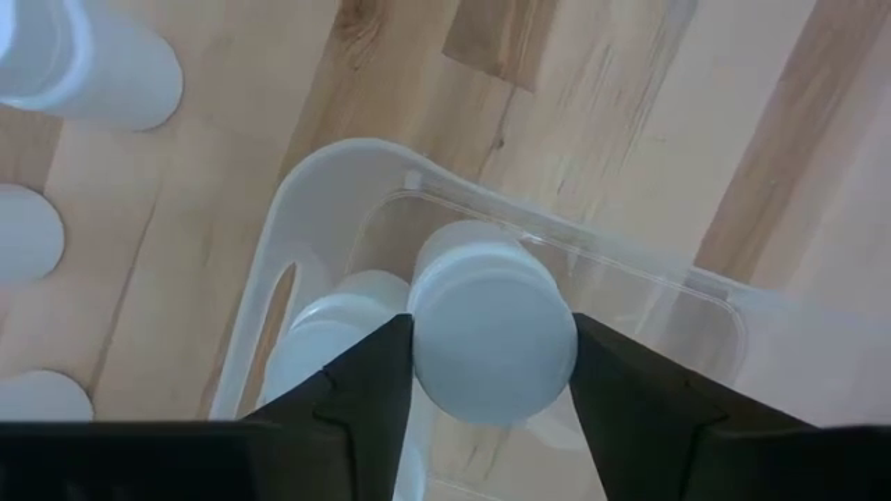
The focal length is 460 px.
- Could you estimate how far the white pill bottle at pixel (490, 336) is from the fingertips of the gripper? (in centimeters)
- ~1.2 cm
